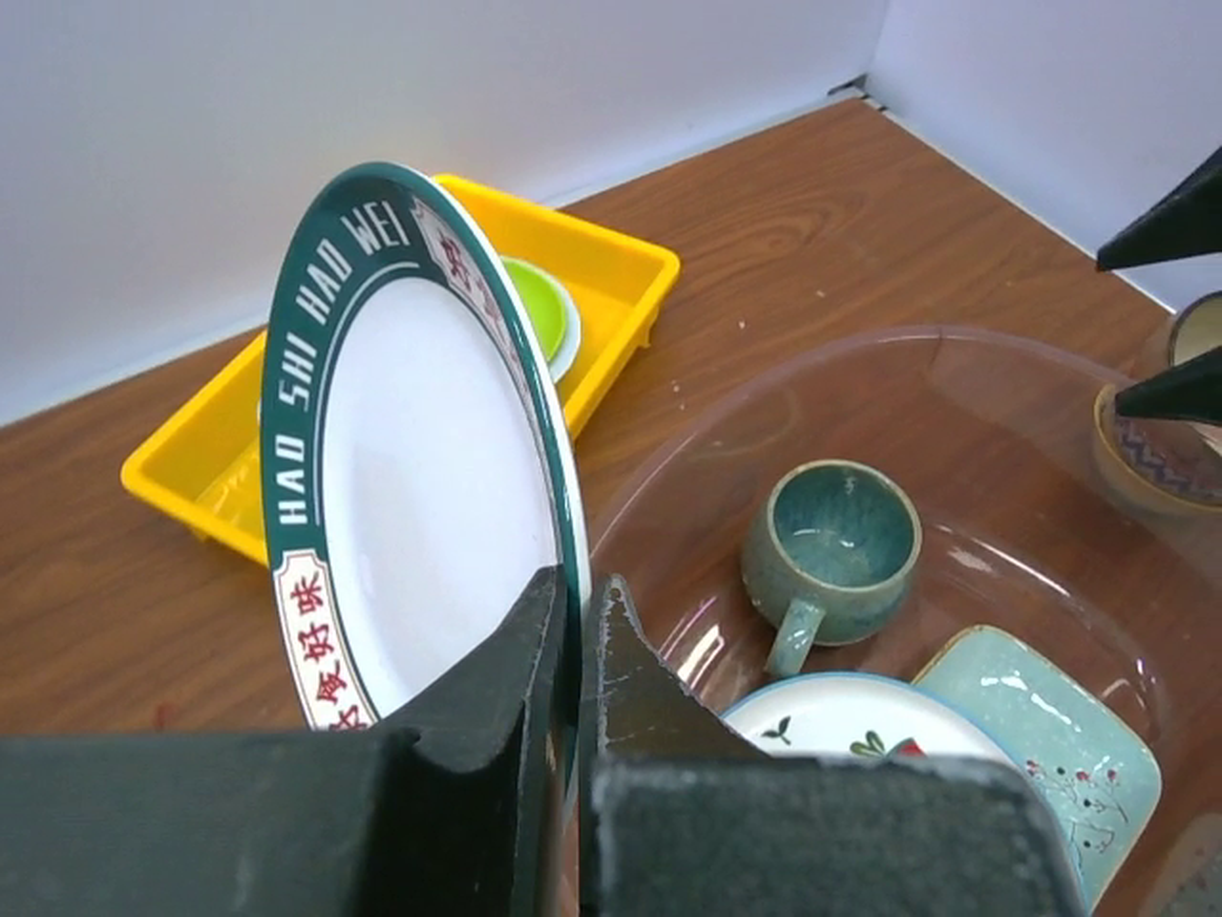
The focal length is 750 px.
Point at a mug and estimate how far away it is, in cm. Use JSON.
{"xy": [833, 535], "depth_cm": 51.7}
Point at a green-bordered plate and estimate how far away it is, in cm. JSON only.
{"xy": [422, 495], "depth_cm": 23.1}
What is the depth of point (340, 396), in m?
0.261
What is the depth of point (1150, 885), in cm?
41.1
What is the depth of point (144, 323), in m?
0.611
